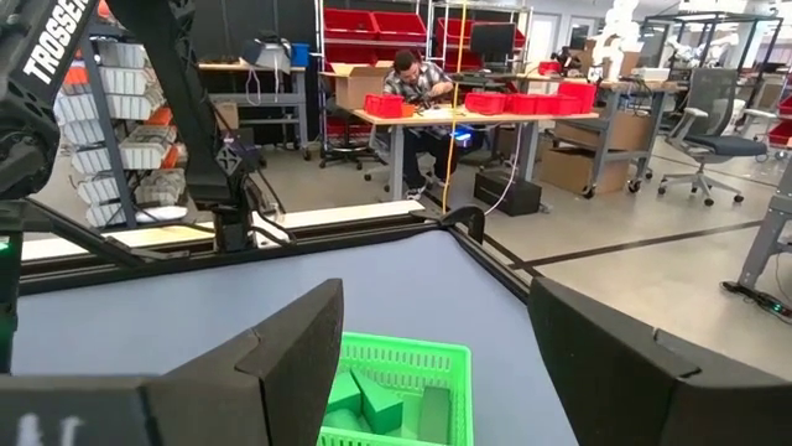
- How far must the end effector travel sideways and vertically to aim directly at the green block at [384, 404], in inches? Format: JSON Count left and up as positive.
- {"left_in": 0.9, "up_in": -8.1}
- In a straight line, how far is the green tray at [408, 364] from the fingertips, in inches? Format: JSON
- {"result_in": 11.7}
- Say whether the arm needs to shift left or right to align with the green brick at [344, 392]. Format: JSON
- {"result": "left"}
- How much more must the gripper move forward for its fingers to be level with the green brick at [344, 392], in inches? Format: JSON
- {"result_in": 7.1}
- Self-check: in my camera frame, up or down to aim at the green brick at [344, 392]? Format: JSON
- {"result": "down"}
